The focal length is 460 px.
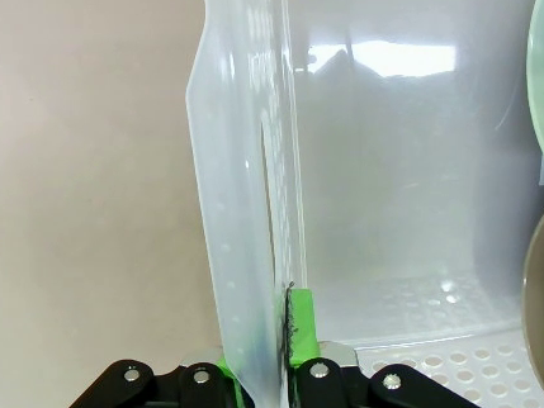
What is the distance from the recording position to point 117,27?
6.61 inches

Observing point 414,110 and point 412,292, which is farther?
point 412,292

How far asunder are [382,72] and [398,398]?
0.12 meters

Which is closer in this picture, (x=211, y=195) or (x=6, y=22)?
(x=211, y=195)

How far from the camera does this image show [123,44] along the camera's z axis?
170 mm

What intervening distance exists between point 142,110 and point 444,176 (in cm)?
12.7

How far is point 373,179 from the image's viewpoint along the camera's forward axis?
0.600 ft

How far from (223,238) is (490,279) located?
0.15 meters

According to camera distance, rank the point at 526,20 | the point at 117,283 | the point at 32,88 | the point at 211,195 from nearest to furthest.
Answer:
1. the point at 211,195
2. the point at 526,20
3. the point at 32,88
4. the point at 117,283

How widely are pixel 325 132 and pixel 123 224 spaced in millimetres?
98

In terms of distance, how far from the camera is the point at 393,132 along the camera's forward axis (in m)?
0.18

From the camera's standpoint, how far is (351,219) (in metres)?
0.19

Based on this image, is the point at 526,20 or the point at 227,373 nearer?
the point at 227,373

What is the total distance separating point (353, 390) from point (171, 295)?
130mm

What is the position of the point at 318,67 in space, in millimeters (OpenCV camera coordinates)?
(18, -52, 168)

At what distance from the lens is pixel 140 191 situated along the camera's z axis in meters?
0.19

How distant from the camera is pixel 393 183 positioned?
183mm

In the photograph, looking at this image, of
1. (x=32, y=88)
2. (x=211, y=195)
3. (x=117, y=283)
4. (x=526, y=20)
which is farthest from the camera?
(x=117, y=283)

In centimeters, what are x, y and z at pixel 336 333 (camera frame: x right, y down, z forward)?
(3.1, 6.1, 21.0)

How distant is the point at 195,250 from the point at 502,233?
5.40 inches

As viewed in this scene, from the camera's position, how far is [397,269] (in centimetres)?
19.7

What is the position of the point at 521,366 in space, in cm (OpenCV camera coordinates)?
(11.8, 7.8, 18.7)

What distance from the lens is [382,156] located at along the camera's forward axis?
179mm
